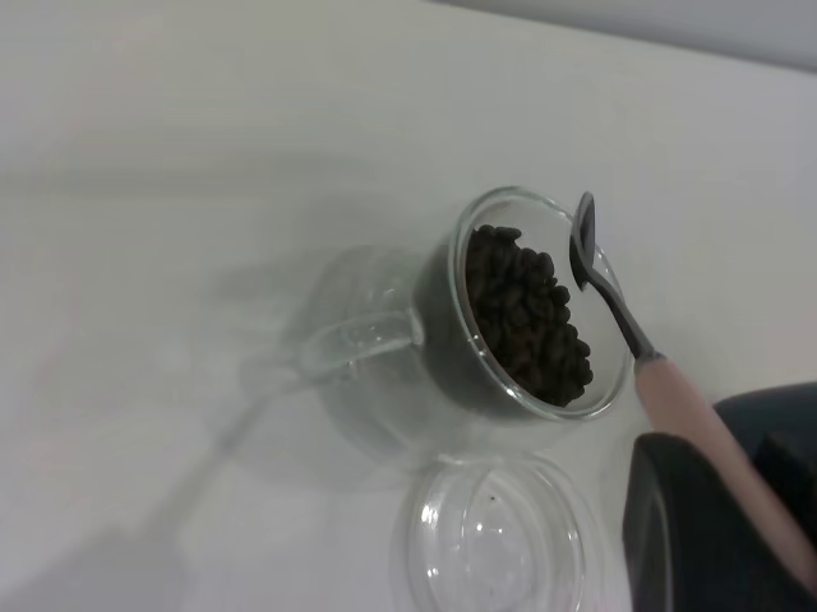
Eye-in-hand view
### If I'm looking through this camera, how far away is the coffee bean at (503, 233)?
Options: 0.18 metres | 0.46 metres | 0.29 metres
0.29 metres

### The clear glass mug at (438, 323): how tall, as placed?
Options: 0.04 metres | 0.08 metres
0.08 metres

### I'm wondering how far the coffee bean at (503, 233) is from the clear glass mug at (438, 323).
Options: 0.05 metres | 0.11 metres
0.05 metres

